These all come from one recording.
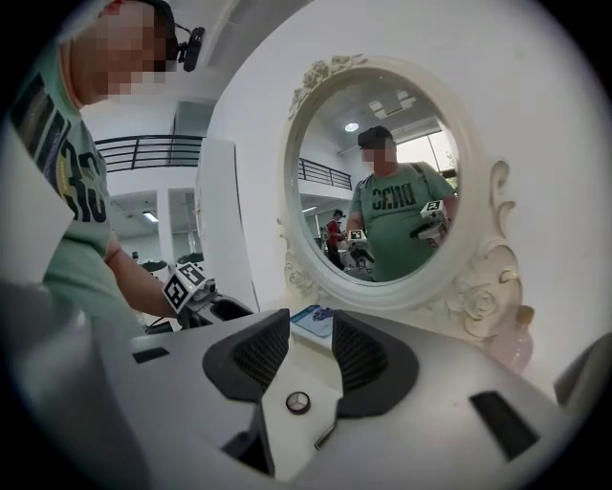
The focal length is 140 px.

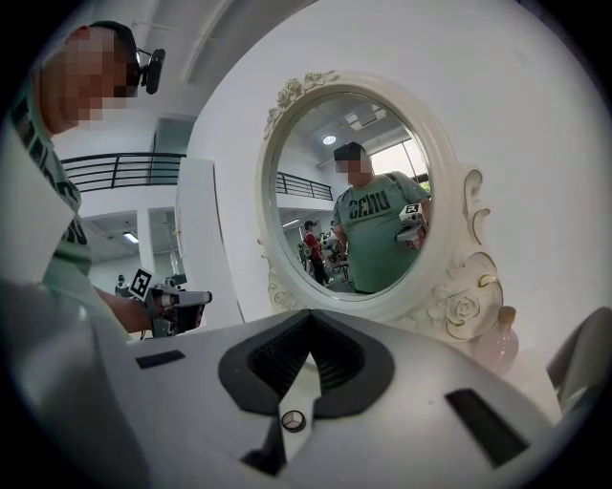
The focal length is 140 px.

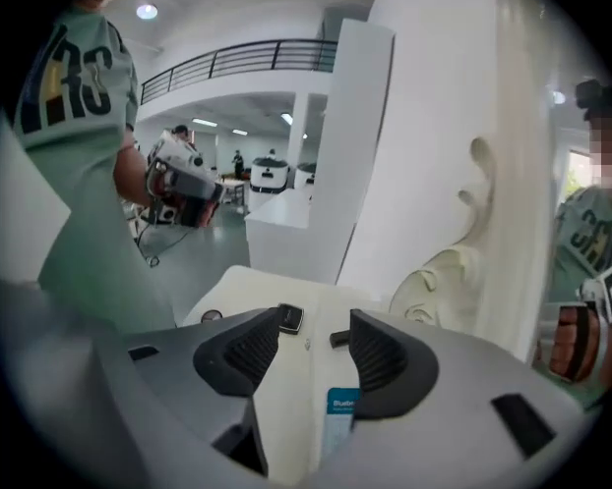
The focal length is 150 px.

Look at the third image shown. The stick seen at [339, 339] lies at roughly 21.2 centimetres from the camera.
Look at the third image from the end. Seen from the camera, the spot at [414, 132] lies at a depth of 22.0 centimetres.
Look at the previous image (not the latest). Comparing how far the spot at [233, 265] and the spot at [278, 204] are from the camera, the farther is the spot at [233, 265].
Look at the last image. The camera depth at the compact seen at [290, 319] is 32.0 centimetres.
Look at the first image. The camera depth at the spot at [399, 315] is 26.7 centimetres.
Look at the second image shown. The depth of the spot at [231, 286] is 92.2 centimetres.
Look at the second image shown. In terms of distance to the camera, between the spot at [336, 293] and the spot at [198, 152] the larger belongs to the spot at [198, 152].
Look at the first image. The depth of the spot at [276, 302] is 54.8 centimetres.
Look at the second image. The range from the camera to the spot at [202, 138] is 128.6 centimetres.
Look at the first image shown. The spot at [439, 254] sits 20.3 centimetres from the camera.
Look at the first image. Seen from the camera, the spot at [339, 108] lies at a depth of 33.5 centimetres.
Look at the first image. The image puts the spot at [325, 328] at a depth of 34.0 centimetres.
